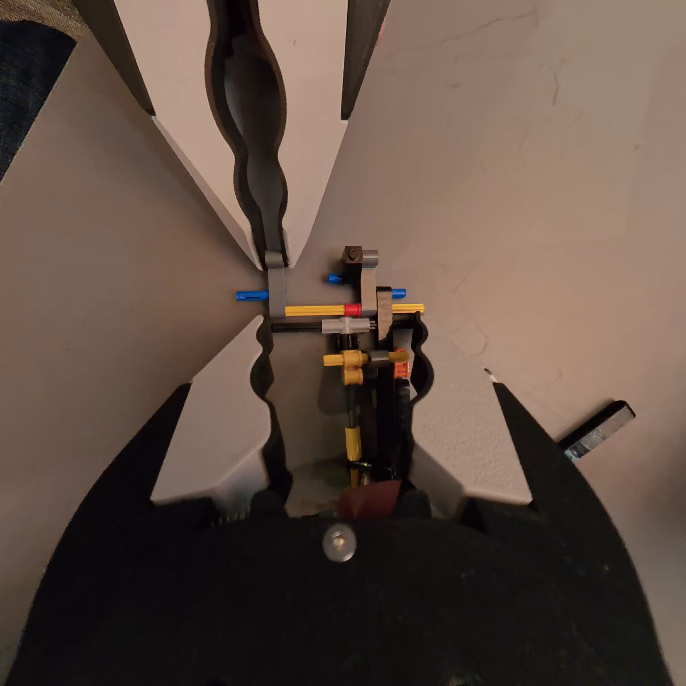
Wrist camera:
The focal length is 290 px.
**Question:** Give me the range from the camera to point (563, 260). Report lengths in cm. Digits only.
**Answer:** 15.3

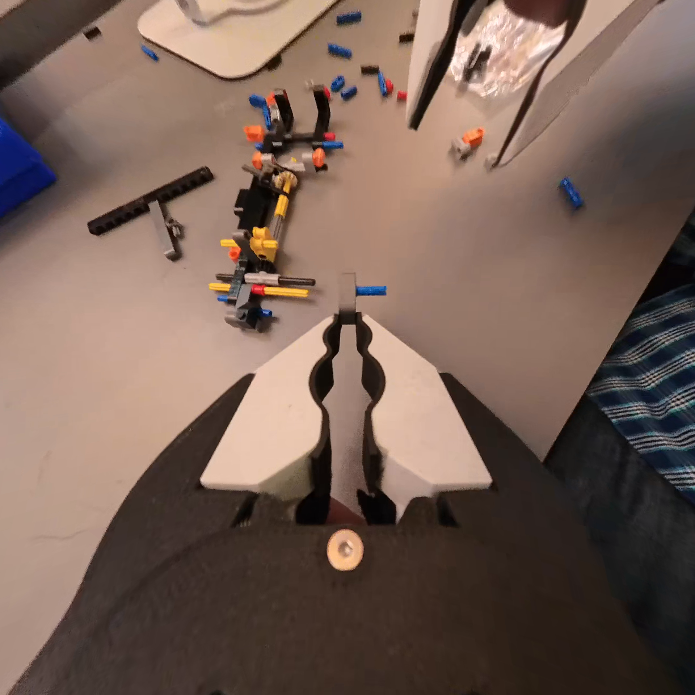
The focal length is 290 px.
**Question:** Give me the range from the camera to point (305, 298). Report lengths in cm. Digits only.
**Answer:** 19.8

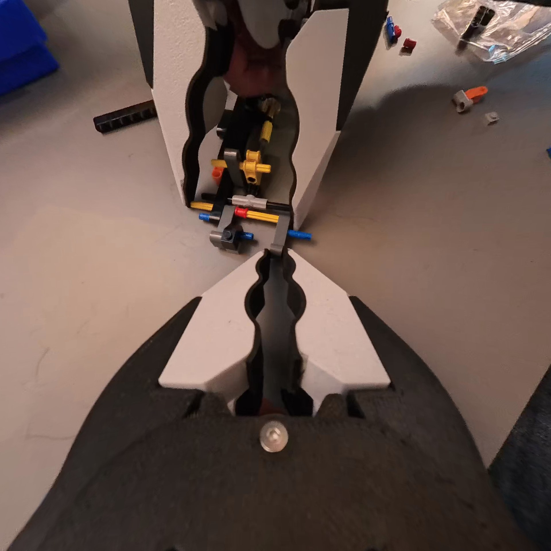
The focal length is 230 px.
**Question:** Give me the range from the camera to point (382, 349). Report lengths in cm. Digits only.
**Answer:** 7.2

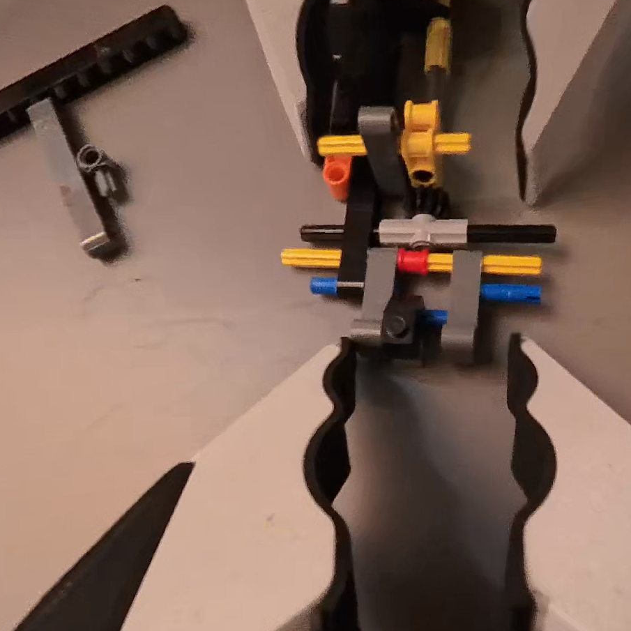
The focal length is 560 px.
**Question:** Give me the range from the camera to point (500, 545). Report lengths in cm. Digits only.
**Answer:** 13.0

